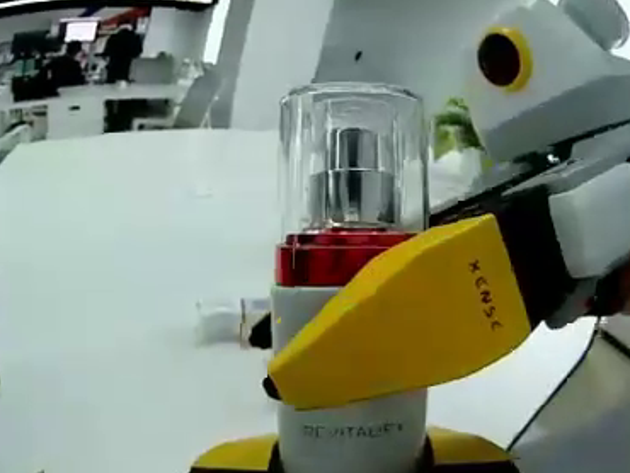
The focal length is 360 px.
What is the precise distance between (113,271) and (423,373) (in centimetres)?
39.3

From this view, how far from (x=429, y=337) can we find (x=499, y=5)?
3115mm

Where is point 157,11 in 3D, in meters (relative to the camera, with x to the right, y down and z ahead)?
(-2.434, -3.394, 4.265)

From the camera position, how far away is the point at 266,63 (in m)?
2.751

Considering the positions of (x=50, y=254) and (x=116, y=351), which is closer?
(x=116, y=351)

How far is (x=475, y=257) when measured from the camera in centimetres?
5.9

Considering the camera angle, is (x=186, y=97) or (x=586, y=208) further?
(x=186, y=97)

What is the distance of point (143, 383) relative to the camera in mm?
241

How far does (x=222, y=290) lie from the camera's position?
371 millimetres

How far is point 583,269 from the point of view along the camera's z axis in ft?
0.202

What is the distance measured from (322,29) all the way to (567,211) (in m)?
3.303

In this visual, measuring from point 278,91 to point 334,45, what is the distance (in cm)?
111.3

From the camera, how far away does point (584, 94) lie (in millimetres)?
91

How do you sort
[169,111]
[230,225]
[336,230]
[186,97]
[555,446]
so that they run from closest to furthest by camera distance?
[336,230] → [555,446] → [230,225] → [186,97] → [169,111]

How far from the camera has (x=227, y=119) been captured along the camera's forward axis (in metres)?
2.860

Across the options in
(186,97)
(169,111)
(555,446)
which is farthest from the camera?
(169,111)

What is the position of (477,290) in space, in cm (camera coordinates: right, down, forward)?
(2.9, 0.9, 5.9)

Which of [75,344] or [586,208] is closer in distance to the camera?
[586,208]

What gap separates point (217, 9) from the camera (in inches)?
179.43

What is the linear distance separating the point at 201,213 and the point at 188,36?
5.484 metres

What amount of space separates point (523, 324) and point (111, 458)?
24.7 cm

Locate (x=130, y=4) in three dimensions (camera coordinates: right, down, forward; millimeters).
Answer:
(-2822, -3471, 4015)

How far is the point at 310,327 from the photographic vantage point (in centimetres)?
6.2
